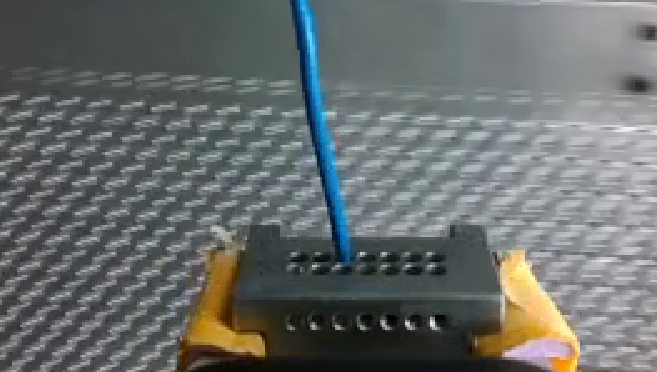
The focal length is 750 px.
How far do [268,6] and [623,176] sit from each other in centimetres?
23.1

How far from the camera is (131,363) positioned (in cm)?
52.1

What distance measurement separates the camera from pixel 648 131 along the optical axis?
43.0 centimetres

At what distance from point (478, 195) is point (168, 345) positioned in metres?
0.231

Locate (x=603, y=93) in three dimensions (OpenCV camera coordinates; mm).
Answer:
(158, -53, 427)

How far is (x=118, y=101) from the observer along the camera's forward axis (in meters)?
0.466

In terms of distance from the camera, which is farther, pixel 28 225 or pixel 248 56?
pixel 28 225

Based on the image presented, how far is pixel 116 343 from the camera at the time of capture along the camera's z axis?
1.698ft

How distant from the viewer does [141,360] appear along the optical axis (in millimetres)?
519

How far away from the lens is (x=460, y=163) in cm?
45.1

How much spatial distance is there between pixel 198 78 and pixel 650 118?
26.7cm

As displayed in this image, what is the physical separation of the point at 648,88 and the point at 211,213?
27.3cm

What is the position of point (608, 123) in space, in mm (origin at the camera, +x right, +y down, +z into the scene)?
(163, -36, 432)

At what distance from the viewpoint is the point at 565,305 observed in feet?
1.544

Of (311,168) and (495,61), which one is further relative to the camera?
(311,168)

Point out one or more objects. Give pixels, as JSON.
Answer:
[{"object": "cable", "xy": [308, 63]}]

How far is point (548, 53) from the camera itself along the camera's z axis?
0.424 meters

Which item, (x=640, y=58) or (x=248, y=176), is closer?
(x=640, y=58)
